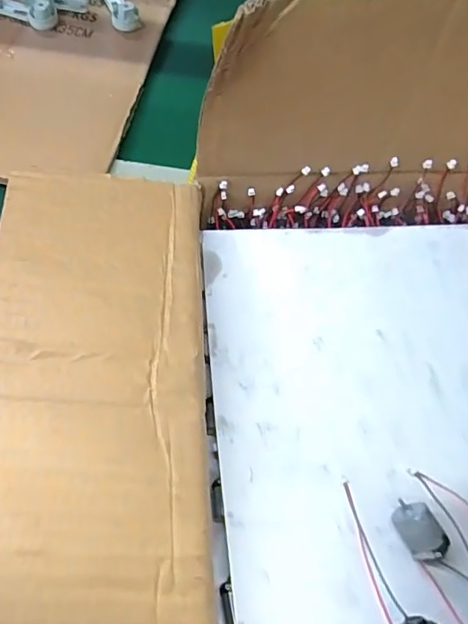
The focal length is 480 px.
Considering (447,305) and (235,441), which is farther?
(447,305)

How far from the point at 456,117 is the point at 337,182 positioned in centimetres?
7.6

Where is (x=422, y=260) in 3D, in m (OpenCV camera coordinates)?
(0.127, -0.041, 0.363)

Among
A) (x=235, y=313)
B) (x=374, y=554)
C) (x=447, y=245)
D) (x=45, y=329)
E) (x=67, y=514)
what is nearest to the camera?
(x=67, y=514)

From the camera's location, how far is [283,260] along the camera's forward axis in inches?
13.75

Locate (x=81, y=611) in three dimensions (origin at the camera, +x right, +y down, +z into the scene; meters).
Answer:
(-0.064, 0.118, 0.209)

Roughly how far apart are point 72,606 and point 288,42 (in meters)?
0.273

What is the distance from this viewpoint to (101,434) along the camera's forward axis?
231 millimetres

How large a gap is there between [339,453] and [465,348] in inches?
4.34

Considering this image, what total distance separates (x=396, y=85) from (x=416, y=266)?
0.135m

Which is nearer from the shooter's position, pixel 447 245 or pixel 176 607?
pixel 176 607

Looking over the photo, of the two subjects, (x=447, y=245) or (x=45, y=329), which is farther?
(x=447, y=245)

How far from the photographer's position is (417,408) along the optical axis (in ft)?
1.088

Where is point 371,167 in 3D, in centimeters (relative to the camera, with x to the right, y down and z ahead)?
(8.6, -9.7, 32.0)

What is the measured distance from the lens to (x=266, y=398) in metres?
0.321

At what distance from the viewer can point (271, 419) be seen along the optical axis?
31.6 centimetres

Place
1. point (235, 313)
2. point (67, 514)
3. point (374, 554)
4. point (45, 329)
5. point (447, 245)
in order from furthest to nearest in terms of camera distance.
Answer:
point (447, 245)
point (235, 313)
point (374, 554)
point (45, 329)
point (67, 514)

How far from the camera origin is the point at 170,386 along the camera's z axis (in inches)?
9.93

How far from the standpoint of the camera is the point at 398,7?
0.742ft

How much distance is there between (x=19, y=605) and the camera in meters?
0.201

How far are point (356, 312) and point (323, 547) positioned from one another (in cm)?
14.1

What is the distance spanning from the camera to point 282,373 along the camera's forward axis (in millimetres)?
329
